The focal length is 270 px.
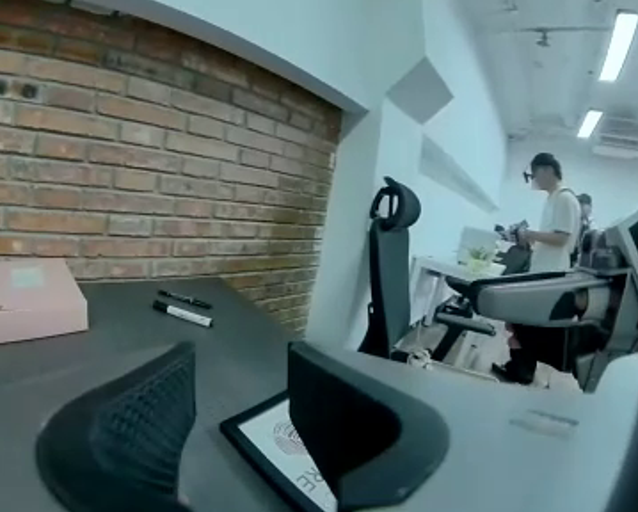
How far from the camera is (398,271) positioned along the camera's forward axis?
3.141 ft

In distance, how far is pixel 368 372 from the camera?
0.089 metres

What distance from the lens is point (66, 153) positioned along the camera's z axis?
0.389 m

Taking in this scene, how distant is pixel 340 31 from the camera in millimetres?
761

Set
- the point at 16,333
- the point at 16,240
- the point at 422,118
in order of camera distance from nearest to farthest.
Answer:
the point at 16,333
the point at 16,240
the point at 422,118

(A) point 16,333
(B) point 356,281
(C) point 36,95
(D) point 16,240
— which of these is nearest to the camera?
(A) point 16,333

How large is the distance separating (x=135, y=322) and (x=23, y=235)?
33.8 cm

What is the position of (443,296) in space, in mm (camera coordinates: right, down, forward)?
(1296, 426, 2865)

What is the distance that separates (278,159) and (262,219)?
213mm

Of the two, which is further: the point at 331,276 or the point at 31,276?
the point at 331,276

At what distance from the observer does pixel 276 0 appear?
0.544 m

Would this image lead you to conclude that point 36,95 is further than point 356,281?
No

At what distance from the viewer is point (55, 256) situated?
16.90 inches

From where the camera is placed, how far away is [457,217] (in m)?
2.785

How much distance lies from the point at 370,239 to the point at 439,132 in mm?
1214

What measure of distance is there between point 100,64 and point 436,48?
1140mm

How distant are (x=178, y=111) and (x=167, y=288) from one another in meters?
0.471

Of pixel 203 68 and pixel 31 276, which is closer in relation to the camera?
pixel 31 276

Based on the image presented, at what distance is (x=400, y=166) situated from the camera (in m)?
1.124

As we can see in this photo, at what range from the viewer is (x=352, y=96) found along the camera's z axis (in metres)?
0.885

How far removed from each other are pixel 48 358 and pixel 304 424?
0.413m

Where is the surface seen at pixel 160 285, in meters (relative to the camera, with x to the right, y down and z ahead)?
(-0.399, 0.087, 0.616)

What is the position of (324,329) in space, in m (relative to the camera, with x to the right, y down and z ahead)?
(0.029, 0.318, 1.185)
